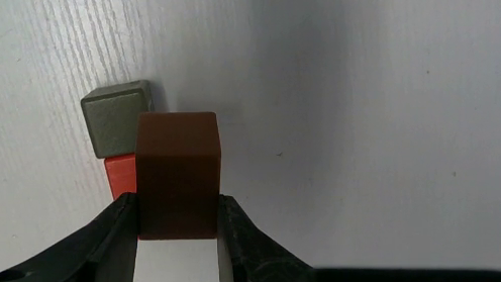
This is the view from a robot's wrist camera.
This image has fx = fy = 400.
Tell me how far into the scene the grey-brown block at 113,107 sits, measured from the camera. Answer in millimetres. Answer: Roughly 177 millimetres.
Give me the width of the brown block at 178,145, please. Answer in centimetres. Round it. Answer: Roughly 3 centimetres.
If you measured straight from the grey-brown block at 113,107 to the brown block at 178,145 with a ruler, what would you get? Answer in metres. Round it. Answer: Roughly 0.05 metres.
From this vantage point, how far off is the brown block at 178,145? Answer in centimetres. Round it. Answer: Roughly 14 centimetres.
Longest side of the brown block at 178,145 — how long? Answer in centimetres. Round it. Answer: Roughly 5 centimetres.
